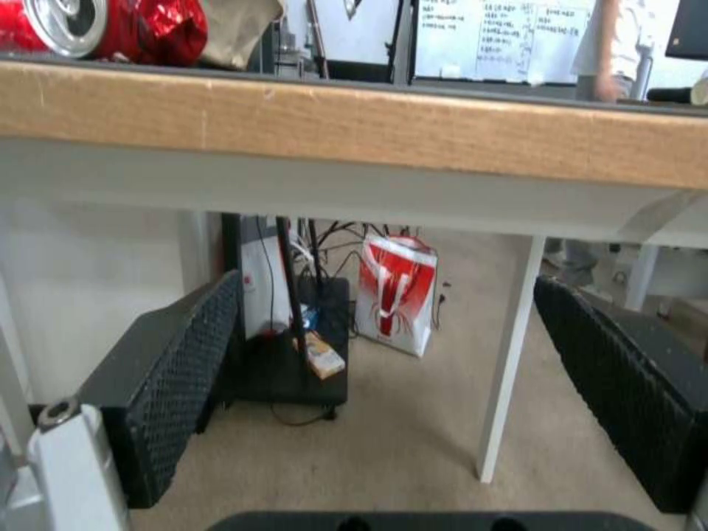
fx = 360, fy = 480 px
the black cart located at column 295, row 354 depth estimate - 47.2 inches
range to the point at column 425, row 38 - 92.2 inches
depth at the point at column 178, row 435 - 3.1 inches
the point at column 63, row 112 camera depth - 5.4 inches
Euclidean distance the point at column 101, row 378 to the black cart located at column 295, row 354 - 45.7 inches
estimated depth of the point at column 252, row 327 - 45.1 inches
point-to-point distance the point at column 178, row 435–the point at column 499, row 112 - 5.2 inches
